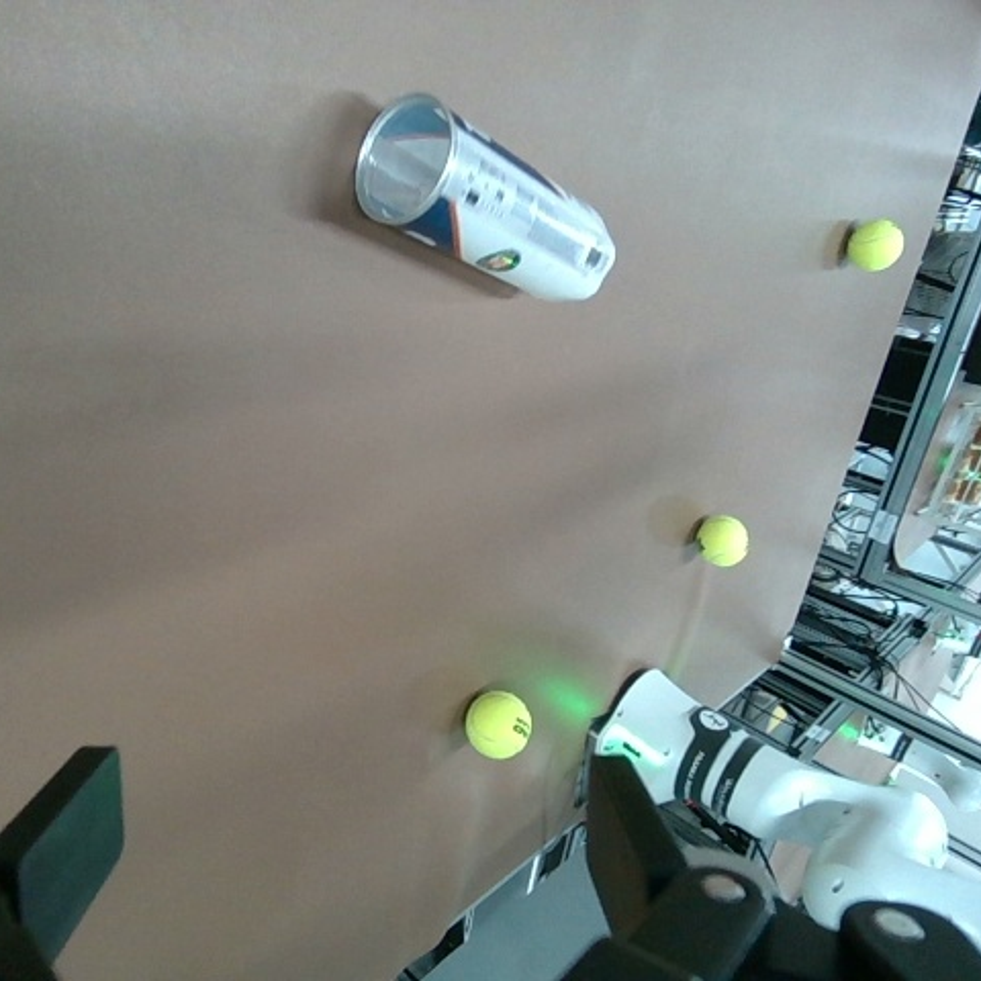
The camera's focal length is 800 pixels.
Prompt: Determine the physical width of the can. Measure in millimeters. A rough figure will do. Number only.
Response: 71

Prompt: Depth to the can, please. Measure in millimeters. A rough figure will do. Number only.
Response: 484

